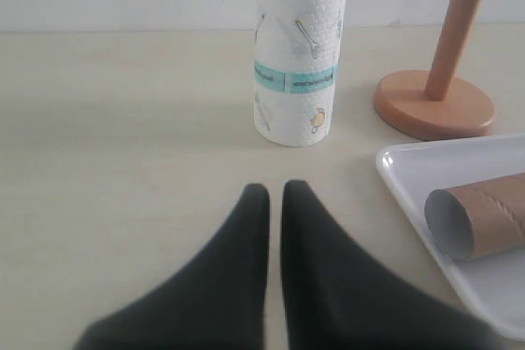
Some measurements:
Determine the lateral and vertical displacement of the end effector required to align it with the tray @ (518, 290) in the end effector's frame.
Translate 6.5 inches right and 6.0 inches down.
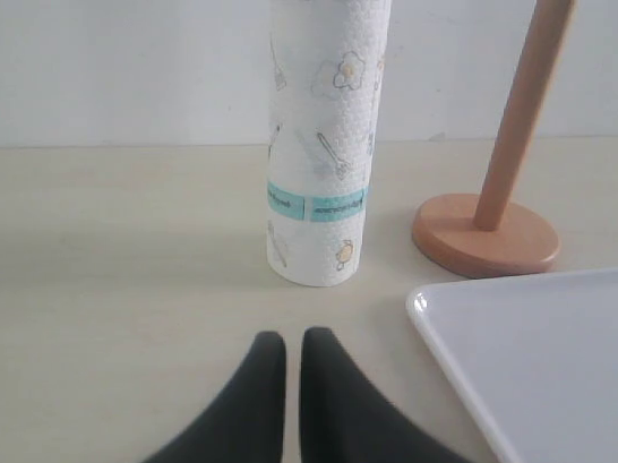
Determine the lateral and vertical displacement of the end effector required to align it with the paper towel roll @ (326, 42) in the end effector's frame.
Translate 0.7 inches right and 2.7 inches up.
